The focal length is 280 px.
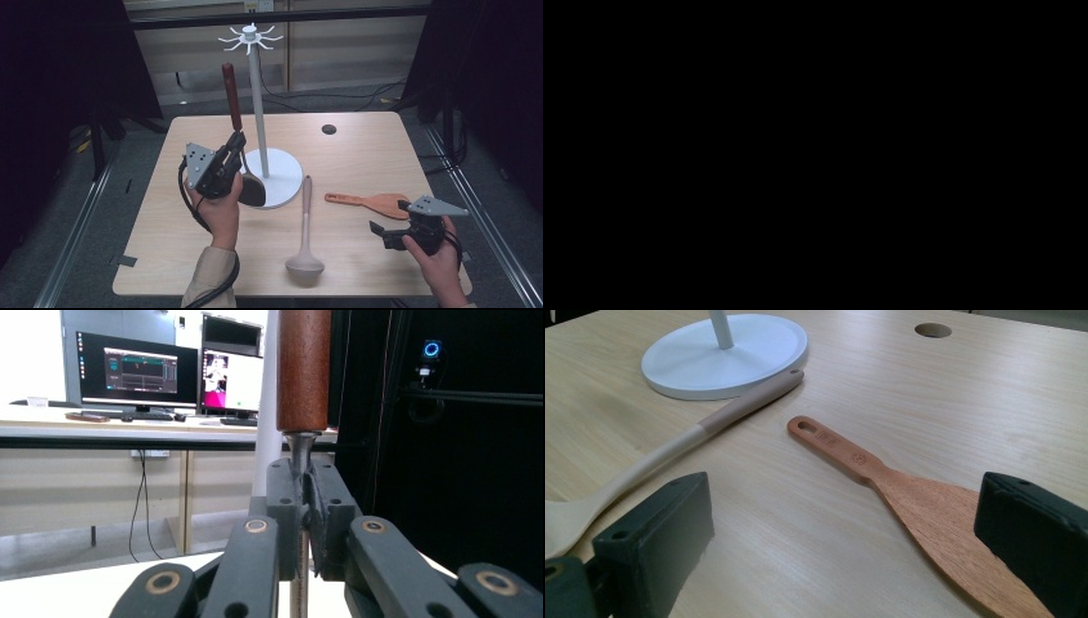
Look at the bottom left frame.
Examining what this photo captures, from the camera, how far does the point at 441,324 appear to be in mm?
1230

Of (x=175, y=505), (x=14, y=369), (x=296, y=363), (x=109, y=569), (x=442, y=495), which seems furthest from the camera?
(x=14, y=369)

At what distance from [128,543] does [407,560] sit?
5.897 feet

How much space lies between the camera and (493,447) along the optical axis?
3.506 ft

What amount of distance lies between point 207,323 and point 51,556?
12.380 feet

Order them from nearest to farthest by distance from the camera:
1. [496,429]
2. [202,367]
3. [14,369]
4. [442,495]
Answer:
[496,429], [442,495], [202,367], [14,369]

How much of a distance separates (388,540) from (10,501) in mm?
1545

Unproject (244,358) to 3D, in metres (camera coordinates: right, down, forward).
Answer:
(-0.169, -0.640, 1.700)

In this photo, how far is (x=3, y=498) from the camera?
1136 millimetres

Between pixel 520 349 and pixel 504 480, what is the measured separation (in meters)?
0.467

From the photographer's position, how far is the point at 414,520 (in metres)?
1.400

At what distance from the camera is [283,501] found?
3.29 inches

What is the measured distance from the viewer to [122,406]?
154.6cm

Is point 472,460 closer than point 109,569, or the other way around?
point 109,569

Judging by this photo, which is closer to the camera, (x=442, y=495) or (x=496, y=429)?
(x=496, y=429)

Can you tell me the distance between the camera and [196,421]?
156.1 cm

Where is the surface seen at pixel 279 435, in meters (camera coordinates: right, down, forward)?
(0.006, -0.020, 0.193)

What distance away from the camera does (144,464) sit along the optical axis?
133.4 centimetres

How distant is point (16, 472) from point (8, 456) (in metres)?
0.067

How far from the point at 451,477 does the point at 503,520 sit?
9.85 inches

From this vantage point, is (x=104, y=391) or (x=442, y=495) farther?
(x=104, y=391)

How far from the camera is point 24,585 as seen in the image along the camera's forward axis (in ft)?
1.334

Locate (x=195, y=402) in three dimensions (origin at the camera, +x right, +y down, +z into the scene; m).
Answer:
(-0.462, -0.369, 1.685)
